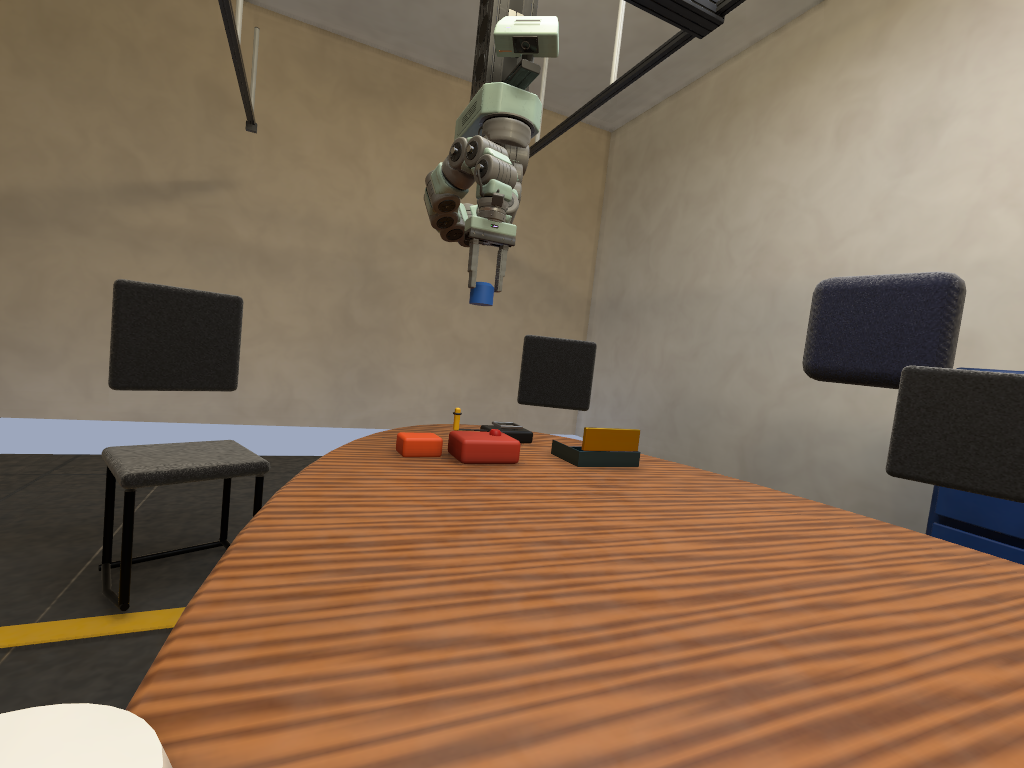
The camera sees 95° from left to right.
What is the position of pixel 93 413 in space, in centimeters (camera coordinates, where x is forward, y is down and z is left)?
(426.6, 26.6, 376.8)

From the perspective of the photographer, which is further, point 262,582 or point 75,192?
point 75,192

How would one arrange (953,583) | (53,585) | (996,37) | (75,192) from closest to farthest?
(953,583)
(53,585)
(996,37)
(75,192)

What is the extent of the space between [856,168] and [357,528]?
4.171 metres

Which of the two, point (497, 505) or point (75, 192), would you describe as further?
point (75, 192)

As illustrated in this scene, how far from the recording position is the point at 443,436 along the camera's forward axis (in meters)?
1.294

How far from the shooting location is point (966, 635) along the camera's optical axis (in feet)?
1.683

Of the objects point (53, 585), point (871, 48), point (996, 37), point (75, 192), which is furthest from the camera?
point (75, 192)

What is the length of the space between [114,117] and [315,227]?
1.763 meters

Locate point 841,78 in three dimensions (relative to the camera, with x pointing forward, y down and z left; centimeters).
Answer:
(349.5, -225.3, -243.0)

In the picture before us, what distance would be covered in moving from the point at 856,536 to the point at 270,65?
5.761 m

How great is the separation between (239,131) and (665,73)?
420.7 centimetres

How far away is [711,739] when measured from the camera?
0.328 meters

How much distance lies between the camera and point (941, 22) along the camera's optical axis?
9.699ft

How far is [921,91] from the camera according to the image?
119.20 inches

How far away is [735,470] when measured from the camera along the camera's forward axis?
4.081 meters

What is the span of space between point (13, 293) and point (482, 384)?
4.289 m

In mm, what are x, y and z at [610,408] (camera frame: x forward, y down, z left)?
(5740, 297, -1193)

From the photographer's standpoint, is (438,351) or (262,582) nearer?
(262,582)

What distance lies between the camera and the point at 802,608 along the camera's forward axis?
21.00 inches

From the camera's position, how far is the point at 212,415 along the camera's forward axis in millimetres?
4648

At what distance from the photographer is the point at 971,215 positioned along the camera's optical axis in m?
2.756

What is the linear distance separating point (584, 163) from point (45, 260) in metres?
5.561
